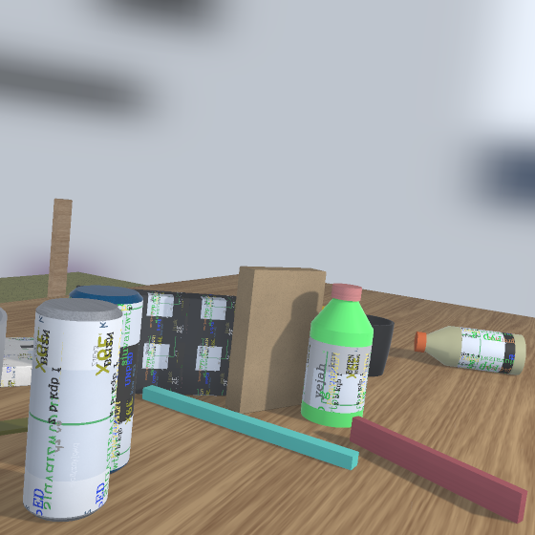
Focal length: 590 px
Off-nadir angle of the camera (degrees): 84
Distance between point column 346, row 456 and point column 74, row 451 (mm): 228
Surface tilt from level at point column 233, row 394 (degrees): 90
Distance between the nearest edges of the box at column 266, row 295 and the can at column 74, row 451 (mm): 197
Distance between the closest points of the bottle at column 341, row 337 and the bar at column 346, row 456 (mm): 62
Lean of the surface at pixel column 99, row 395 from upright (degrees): 0
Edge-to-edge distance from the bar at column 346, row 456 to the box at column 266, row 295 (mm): 23
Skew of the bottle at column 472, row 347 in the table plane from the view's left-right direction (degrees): 7
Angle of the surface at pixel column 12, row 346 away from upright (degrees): 90
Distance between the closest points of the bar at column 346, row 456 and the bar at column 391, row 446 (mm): 34
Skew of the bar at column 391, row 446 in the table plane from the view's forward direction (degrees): 41
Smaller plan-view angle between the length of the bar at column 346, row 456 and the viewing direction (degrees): 60
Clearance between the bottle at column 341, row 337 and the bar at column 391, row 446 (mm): 28
